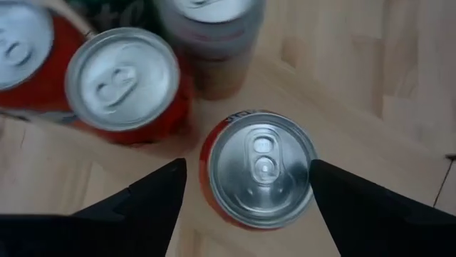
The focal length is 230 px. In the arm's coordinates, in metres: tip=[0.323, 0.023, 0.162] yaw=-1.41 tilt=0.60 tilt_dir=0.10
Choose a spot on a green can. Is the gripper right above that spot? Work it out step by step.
Green can: pixel (110, 14)
Spot straight below the gripper: (249, 172)
Offset right in the picture ≈ -0.088 m
Offset up in the picture ≈ 0.102 m
Picture right, in the arm's axes = (cos(yaw), sin(yaw)) = (cos(-1.41), sin(-1.41)) = (0.160, -0.987)
Picture up, in the arm's axes = (-sin(yaw), cos(yaw)) = (0.987, 0.160)
Move = offset right × picture right + offset up × picture up = -0.088 × (0.160, -0.987) + 0.102 × (0.987, 0.160) = (0.087, 0.103) m
Target = tip + move = (0.323, 0.023) + (0.087, 0.103) = (0.410, 0.126) m
Length of the move = √(0.087² + 0.103²) = 0.135 m
Lined up (within 0.02 m)? 0.135 ≥ 0.02, so no
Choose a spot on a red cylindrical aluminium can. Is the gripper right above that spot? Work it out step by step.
Red cylindrical aluminium can: pixel (130, 79)
Spot straight below the gripper: (249, 172)
Offset right in the picture ≈ -0.061 m
Offset up in the picture ≈ 0.046 m
Picture right, in the arm's axes = (cos(yaw), sin(yaw)) = (cos(-1.41), sin(-1.41)) = (0.160, -0.987)
Picture up, in the arm's axes = (-sin(yaw), cos(yaw)) = (0.987, 0.160)
Move = offset right × picture right + offset up × picture up = -0.061 × (0.160, -0.987) + 0.046 × (0.987, 0.160) = (0.036, 0.068) m
Target = tip + move = (0.323, 0.023) + (0.036, 0.068) = (0.359, 0.091) m
Length of the move = √(0.036² + 0.068²) = 0.077 m
Lined up (within 0.02 m)? 0.077 ≥ 0.02, so no
